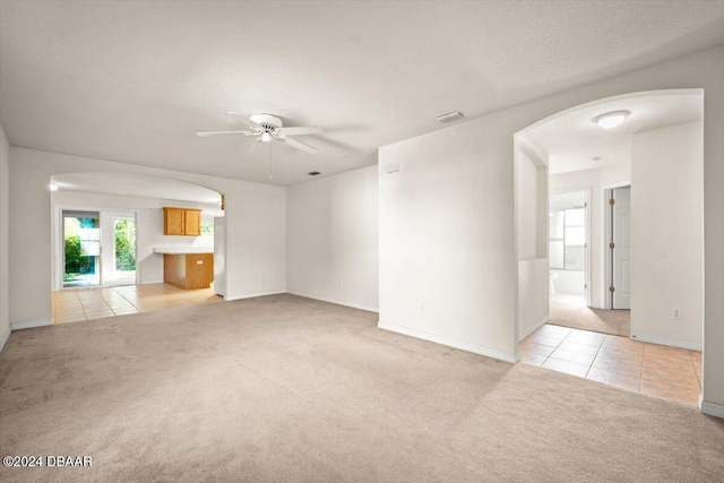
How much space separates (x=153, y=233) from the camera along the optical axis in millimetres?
9508

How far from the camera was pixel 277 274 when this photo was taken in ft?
25.5

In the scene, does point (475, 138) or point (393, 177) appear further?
point (393, 177)

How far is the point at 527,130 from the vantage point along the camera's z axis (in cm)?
327

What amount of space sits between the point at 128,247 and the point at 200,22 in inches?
382

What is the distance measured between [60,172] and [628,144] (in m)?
8.80

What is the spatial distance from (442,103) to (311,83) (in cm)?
138

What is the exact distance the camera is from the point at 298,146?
3.86 m

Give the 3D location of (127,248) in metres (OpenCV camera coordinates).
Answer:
(-7.18, 0.21, 9.32)

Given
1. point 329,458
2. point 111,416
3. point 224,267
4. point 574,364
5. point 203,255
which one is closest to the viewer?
point 329,458

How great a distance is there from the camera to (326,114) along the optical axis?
3443 mm

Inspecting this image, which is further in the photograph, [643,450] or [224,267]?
[224,267]

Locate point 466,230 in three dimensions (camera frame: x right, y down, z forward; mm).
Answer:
(1257, -136, 3658)

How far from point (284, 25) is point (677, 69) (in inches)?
120

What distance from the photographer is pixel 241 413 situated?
2295 millimetres

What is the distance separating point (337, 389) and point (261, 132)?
283 centimetres

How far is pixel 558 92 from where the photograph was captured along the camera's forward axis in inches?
116

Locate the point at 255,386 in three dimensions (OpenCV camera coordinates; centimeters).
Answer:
(-96, 130, 273)

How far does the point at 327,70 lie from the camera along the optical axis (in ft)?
8.39

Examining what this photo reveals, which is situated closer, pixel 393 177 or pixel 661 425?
pixel 661 425

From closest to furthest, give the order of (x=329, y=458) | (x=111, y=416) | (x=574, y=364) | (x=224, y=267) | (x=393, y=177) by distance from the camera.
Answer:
(x=329, y=458)
(x=111, y=416)
(x=574, y=364)
(x=393, y=177)
(x=224, y=267)

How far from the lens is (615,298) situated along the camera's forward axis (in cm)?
567

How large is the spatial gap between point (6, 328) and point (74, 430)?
348cm
